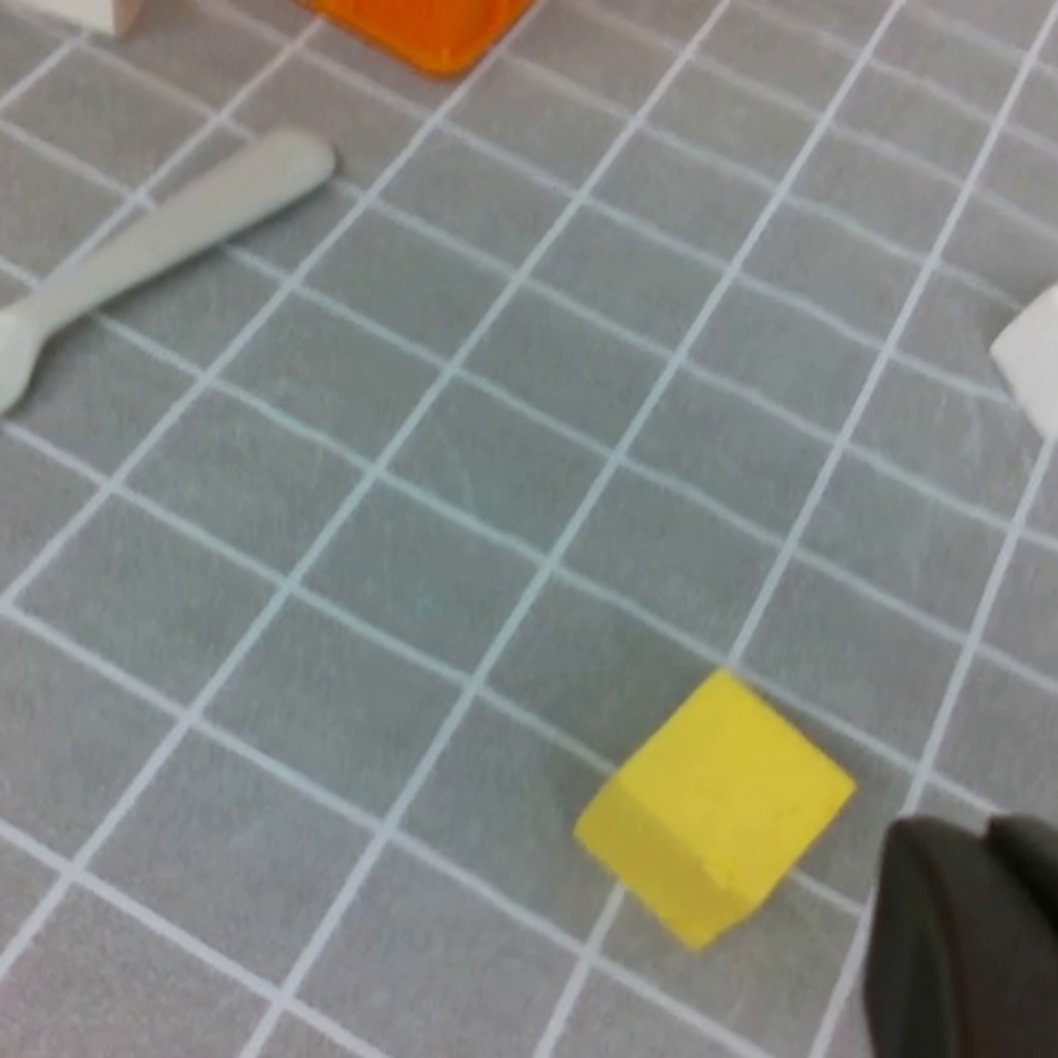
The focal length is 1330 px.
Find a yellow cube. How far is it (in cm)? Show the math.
Pixel: (719, 803)
Endpoints: (636, 895), (790, 726)
Span in pixels = sqrt((790 - 636)^2 + (895 - 726)^2) = 229 px
Real span ≈ 4.5 cm
Distance from the camera = focal length * real span / span in pixels = 1330 * 4.5 / 229 = 26.1 cm
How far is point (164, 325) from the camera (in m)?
0.32
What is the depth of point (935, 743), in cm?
29.4
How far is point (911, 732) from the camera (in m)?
0.29
